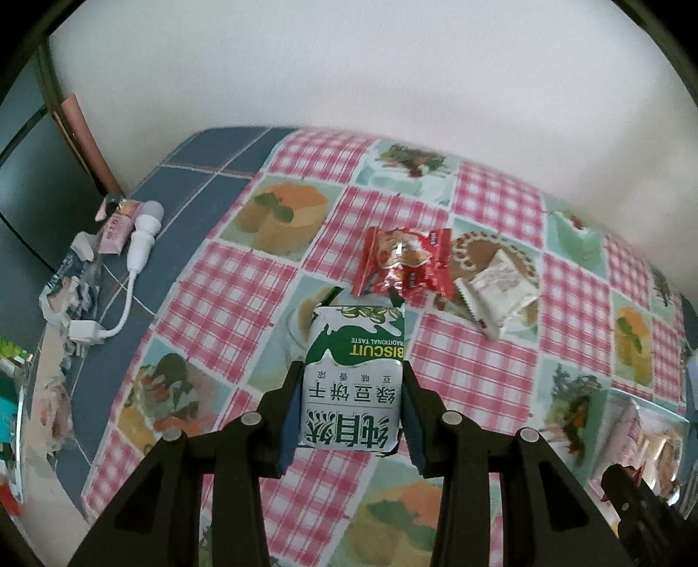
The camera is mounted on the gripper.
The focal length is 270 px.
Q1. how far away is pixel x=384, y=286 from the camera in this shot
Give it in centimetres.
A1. The depth is 22.4 cm.

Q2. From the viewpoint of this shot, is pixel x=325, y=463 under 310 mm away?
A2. Yes

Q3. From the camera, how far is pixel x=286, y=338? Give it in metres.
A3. Looks like 0.223 m.

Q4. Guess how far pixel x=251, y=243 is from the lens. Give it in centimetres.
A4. I'd estimate 27.4 cm.

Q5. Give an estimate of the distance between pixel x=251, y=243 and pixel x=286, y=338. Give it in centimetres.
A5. About 12.0 cm, straight-line.

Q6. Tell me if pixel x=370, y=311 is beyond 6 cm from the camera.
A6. Yes

